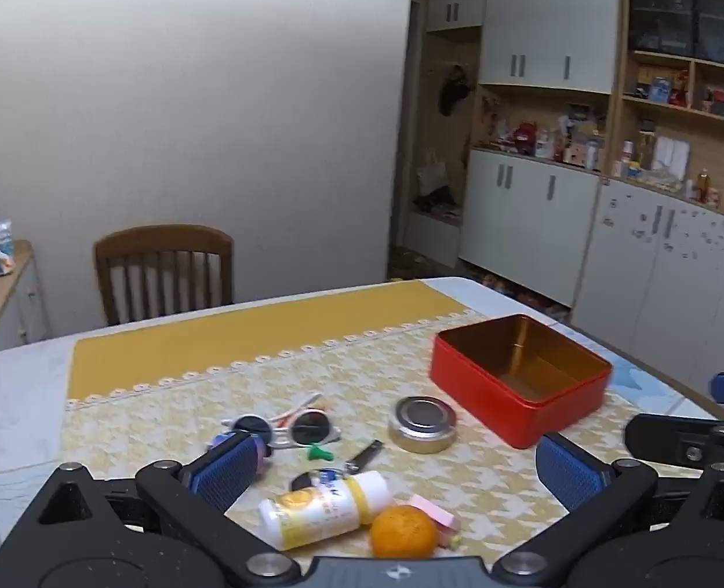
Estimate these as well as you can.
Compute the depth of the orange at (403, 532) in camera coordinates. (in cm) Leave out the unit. 28
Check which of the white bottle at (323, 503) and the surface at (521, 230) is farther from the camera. surface at (521, 230)
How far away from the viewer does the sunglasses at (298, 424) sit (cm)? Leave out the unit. 43
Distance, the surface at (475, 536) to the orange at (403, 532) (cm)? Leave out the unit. 9
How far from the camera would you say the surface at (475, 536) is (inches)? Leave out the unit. 13
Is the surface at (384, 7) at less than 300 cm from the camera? yes
